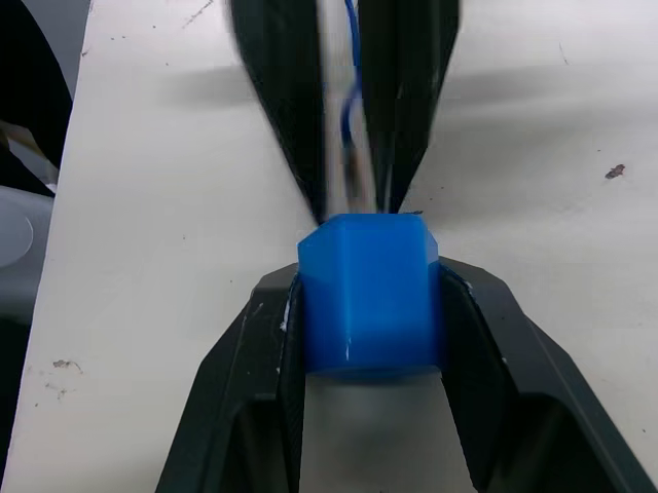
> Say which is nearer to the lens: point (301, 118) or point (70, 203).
point (301, 118)
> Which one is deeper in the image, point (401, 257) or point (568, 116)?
point (568, 116)
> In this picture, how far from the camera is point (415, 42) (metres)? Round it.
~0.08 meters
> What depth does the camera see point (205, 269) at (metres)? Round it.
~0.11 meters
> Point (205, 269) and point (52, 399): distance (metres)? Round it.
~0.05 meters
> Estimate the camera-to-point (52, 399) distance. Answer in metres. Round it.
~0.10 meters
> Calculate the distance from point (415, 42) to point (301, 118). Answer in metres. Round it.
~0.03 meters
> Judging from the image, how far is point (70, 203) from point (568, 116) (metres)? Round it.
~0.15 meters
